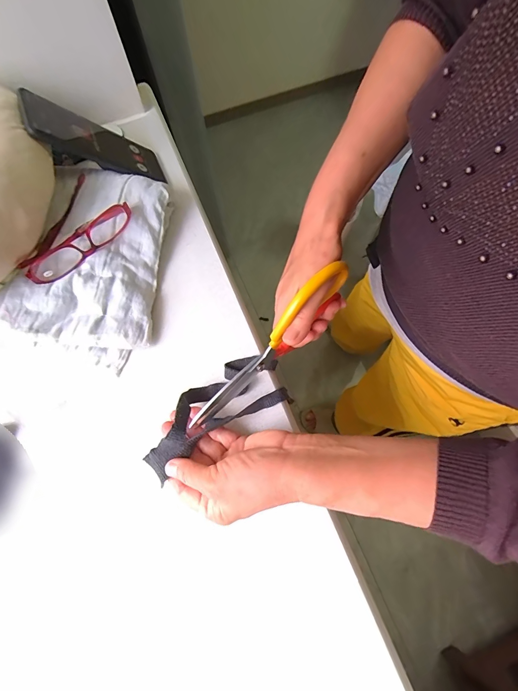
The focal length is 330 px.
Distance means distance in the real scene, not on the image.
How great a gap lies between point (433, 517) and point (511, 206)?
20.9cm

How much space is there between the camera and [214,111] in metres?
1.74

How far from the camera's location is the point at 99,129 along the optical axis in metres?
0.43

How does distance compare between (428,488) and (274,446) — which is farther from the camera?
(274,446)

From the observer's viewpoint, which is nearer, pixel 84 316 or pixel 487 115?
pixel 487 115

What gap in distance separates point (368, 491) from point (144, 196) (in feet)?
1.27

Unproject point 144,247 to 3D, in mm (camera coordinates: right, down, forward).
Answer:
(-138, -118, 394)

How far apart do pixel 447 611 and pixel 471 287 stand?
4.351 ft

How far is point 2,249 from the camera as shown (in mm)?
317

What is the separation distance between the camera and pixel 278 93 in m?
1.89

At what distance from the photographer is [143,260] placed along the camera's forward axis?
1.294 ft

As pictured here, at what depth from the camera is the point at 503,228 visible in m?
0.21

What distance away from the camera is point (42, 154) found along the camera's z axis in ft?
1.14

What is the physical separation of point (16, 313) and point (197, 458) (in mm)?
246

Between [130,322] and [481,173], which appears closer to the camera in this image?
[481,173]

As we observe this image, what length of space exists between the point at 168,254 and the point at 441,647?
1373 millimetres

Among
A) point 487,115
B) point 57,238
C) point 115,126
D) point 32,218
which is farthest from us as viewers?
point 115,126

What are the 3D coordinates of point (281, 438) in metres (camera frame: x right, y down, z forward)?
(0.018, 0.077, 0.273)

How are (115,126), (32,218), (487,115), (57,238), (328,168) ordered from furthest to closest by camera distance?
1. (115,126)
2. (57,238)
3. (32,218)
4. (328,168)
5. (487,115)

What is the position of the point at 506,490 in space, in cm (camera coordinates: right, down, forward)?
(16.3, 9.5, 21.6)

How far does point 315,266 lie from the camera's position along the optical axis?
289mm

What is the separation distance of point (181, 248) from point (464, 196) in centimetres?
30.7

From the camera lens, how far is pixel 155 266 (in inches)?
15.56
